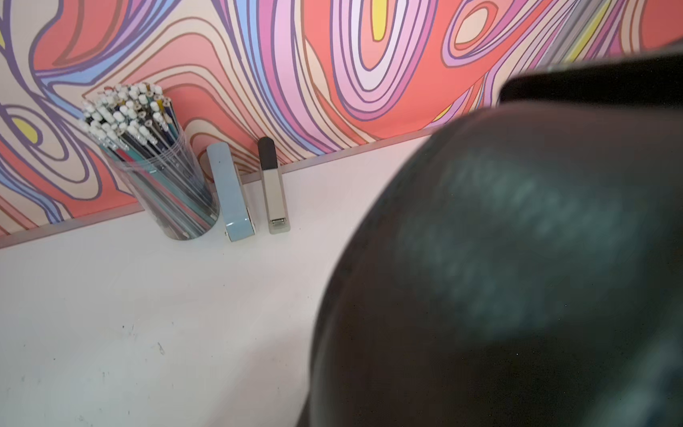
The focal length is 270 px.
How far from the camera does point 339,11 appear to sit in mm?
385

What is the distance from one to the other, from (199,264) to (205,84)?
0.24 meters

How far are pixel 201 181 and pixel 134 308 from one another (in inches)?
6.89

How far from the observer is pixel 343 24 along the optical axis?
1.309 ft

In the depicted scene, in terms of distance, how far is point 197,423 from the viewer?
0.29 meters

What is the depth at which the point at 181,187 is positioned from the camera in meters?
0.34

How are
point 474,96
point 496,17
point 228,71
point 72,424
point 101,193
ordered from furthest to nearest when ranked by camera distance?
point 474,96, point 496,17, point 101,193, point 228,71, point 72,424

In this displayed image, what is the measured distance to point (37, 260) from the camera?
36.9 centimetres

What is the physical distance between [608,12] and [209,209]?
0.80m

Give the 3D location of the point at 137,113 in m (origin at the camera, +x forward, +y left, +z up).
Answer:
(0.267, 0.202, 0.092)

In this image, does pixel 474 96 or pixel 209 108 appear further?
pixel 474 96

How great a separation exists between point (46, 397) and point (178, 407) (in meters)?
0.14

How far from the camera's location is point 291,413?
0.07 meters

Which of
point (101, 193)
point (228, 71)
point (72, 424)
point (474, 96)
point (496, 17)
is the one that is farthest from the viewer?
point (474, 96)

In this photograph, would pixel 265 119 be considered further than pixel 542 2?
No

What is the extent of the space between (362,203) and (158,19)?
1.151 feet

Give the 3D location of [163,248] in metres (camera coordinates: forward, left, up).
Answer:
(0.392, 0.261, -0.048)

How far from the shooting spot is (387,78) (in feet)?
1.62

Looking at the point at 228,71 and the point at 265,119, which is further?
the point at 265,119

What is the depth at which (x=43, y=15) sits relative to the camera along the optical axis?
26.9 cm

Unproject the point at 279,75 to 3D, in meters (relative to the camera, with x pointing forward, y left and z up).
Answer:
(0.413, 0.095, 0.196)

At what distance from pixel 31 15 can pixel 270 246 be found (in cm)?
33.5

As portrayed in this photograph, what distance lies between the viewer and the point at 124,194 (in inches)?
16.97
